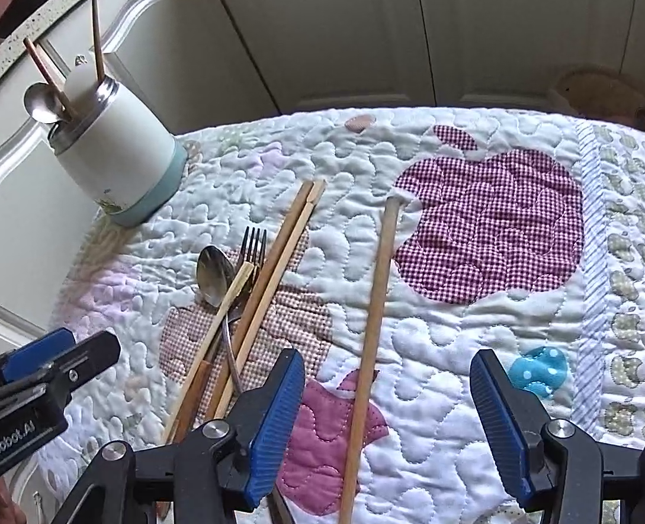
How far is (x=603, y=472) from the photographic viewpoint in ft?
0.171

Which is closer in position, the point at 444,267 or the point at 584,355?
the point at 584,355

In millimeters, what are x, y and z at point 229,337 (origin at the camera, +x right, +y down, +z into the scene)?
(-60, 48, 226)

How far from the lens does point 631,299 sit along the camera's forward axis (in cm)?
15.0

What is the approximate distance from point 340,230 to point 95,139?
0.733 feet

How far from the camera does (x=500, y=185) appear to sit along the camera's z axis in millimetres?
214

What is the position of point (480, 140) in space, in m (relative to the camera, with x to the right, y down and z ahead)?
(0.109, -0.088, 0.231)

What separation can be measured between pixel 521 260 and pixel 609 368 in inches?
3.19

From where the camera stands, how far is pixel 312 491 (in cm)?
17.0

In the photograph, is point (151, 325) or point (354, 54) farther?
point (354, 54)

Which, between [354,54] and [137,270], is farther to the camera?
[354,54]

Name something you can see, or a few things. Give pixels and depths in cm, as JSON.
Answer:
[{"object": "lone chopstick", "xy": [370, 366], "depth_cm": 19.1}, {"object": "quilted cloth", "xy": [472, 253], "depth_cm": 20.0}]

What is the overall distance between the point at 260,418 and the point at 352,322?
5.07 inches

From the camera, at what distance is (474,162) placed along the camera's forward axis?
229 mm

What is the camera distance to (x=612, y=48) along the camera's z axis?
0.495 metres

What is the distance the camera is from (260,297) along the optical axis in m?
0.234

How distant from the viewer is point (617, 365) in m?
0.139

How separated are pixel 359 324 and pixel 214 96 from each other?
0.761 m
